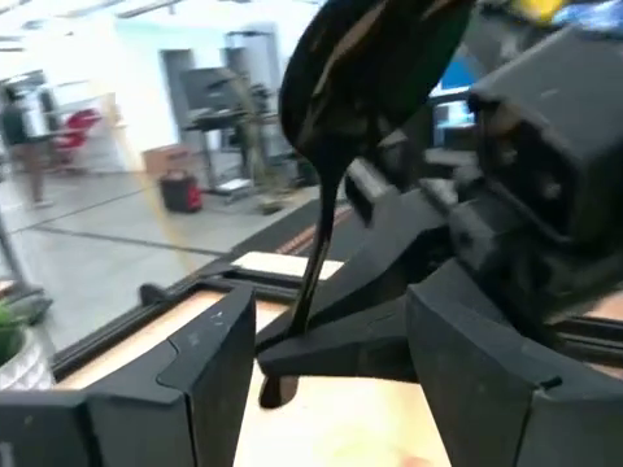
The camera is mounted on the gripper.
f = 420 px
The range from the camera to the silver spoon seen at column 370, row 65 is 116 mm.
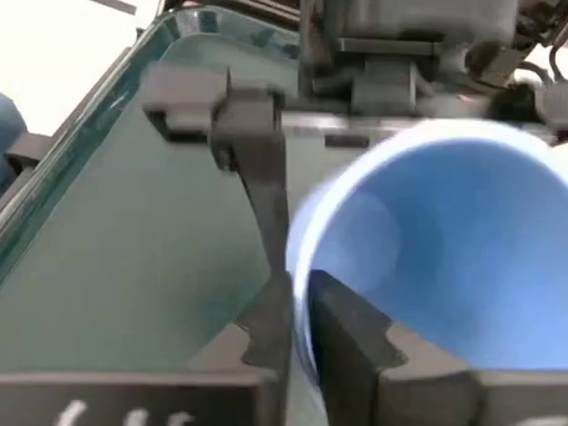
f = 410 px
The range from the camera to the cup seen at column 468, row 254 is 136 mm.
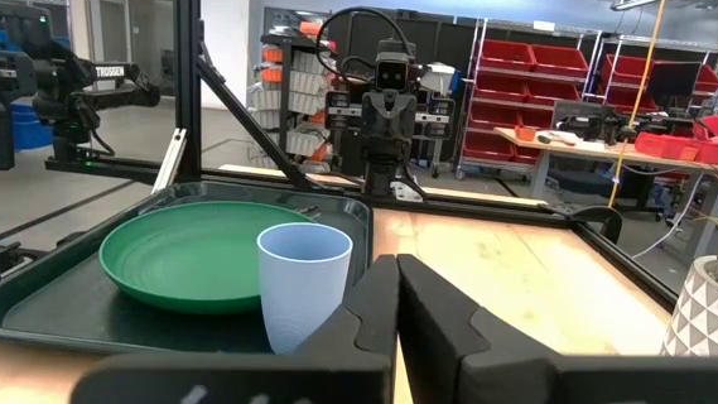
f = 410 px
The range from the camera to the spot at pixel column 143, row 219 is 484 mm.
